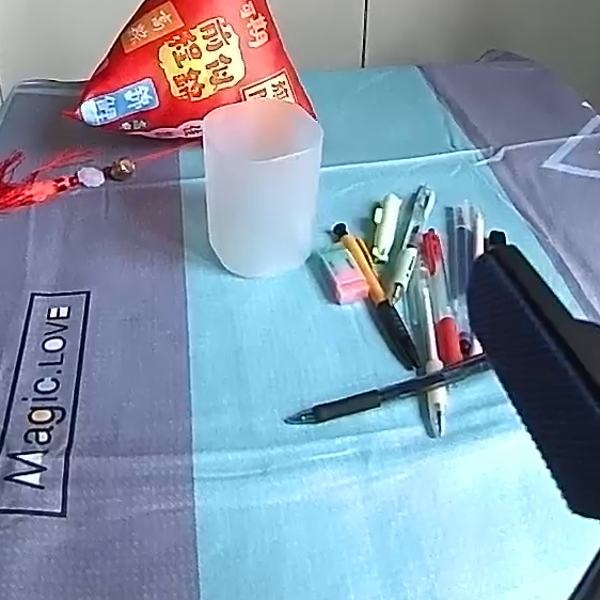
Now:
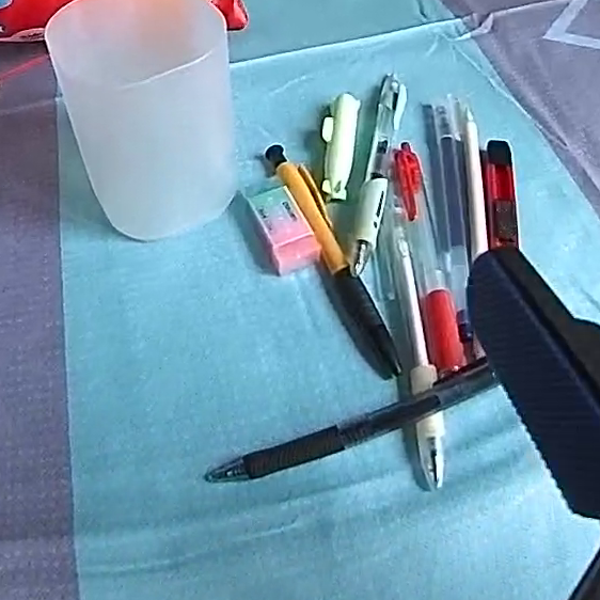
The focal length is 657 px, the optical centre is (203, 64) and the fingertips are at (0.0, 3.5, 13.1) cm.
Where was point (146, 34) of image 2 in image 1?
[266, 133]
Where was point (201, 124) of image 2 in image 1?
[295, 201]
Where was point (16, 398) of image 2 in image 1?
[152, 369]
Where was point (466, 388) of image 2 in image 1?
[462, 372]
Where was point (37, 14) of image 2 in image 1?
[175, 117]
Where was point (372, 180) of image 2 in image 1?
[406, 249]
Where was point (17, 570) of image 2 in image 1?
[150, 476]
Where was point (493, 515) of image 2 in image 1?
[479, 456]
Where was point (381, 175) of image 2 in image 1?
[413, 246]
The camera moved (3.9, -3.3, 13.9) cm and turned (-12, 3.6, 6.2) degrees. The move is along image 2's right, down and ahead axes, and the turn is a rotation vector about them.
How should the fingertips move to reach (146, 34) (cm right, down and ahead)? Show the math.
Same point in image 1: (266, 133)
Lens distortion: small
Without the rotation = (266, 133) rotated by (12, -3.6, -6.2) degrees = (224, -10)
Parallax in x = 224 − 146 = 78 px
Pixels from centre = 224 − 203 = 21 px
Depth = (focal length × move right − pixels from centre × move ahead) / parallax = (657 × 3.9 − 21 × 13.9) / 78 = (2562.3 − 291.9) / 78 = 2270.4 / 78 = 29.1 cm
Right of the camera = (x − centre x) × depth / focal length = (146 − 203) × 29.1 / 657 = -2.5 cm
Down from the camera = (y − centre y) × depth / focal length = (34 − 64) × 29.1 / 657 = -1.3 cm
From the fingertips = (right, down, depth) − fingertips = (-2.5, -1.3, 29.1) − (0.0, 3.5, 13.1) = (-2.5, -4.8, 16.0) cm
Would closing now pinch that exact spot? no
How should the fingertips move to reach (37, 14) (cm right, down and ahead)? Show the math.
Same point in image 1: (175, 117)
Lens distortion: small
Without the rotation = (175, 117) rotated by (12, -3.6, -6.2) degrees = (132, -16)
Parallax in x = 132 − 37 = 95 px
Pixels from centre = 132 − 203 = -71 px
Depth = (focal length × move right − pixels from centre × move ahead) / parallax = (657 × 3.9 − (-71) × 13.9) / 95 = (2562.3 − (-986.9)) / 95 = 3549.2 / 95 = 37.4 cm
Right of the camera ≈ -9.7 cm
Down from the camera ≈ -2.9 cm
From the fingertips = (right, down, depth) − fingertips = (-9.7, -2.9, 37.4) − (0.0, 3.5, 13.1) = (-9.7, -6.4, 24.3) cm
Would closing now pinch that exact spot? no
